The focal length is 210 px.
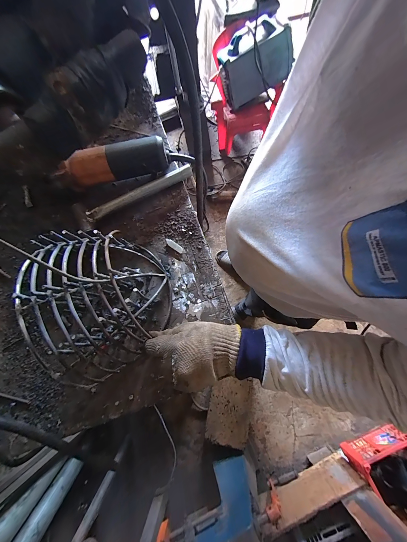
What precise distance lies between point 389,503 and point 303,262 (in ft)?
4.14

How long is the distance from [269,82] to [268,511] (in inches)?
78.84

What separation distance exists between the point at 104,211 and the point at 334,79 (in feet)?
1.23

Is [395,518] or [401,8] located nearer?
[401,8]

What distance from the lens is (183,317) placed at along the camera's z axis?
35.7 cm

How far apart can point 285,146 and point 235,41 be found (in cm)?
131.7

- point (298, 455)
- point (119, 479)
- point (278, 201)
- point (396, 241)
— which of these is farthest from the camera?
point (298, 455)

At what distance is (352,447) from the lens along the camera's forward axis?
901mm

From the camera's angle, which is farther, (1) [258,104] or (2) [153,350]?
(1) [258,104]

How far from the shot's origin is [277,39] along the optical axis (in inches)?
41.97

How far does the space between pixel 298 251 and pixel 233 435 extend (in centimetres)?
106.0

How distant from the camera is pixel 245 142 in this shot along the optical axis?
1518 millimetres

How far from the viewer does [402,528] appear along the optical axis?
2.128 feet

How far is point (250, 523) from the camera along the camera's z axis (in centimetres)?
67.3

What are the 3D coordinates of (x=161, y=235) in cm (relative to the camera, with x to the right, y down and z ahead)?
(-8.1, -6.9, 40.2)

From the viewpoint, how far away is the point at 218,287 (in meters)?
0.36

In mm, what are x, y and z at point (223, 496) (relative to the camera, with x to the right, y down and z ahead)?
(79, 878, 806)

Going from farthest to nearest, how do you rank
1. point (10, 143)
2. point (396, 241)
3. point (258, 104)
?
1. point (258, 104)
2. point (396, 241)
3. point (10, 143)

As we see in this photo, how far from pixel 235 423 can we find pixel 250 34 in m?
1.91

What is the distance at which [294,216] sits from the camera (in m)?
0.24

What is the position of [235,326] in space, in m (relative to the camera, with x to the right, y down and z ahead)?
(0.048, 0.082, 0.307)

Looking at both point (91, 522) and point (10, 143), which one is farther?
point (91, 522)

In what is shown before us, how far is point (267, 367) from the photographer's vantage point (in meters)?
0.26
